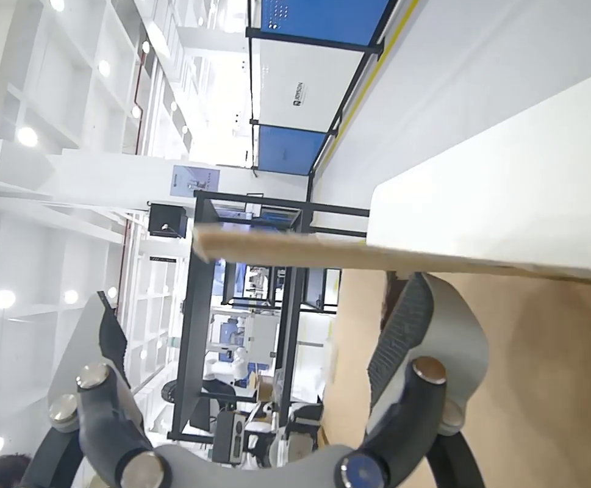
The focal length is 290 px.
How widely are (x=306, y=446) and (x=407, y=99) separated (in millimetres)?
2247

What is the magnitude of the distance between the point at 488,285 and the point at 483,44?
153.8 cm

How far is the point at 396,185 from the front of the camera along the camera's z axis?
63.3 centimetres

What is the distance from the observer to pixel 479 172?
0.390 metres

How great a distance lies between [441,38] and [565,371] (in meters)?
2.031

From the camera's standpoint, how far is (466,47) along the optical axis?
1.503m

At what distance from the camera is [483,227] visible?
0.370 meters

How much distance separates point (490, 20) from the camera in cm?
134.9

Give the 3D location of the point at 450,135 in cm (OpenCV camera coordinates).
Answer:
(77.0, -53.0, 157.8)

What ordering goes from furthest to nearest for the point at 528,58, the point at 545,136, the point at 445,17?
the point at 445,17 > the point at 528,58 > the point at 545,136

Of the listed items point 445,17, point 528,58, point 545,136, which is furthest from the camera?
point 445,17

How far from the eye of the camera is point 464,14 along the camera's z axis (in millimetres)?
1537

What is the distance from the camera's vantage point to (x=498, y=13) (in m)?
1.296

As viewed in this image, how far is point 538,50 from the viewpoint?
1089 mm

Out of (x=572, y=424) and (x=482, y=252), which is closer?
(x=572, y=424)

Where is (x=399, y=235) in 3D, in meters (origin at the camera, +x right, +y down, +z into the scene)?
(0.195, -0.005, 0.590)

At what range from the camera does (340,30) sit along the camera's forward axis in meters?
2.511

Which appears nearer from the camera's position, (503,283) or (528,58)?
(503,283)

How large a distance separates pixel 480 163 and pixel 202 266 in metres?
0.805

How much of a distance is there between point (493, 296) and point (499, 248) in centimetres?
5.4

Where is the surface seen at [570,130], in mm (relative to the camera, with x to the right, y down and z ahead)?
(243, -100, 275)

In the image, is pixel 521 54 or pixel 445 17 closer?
pixel 521 54

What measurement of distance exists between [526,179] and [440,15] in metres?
1.987
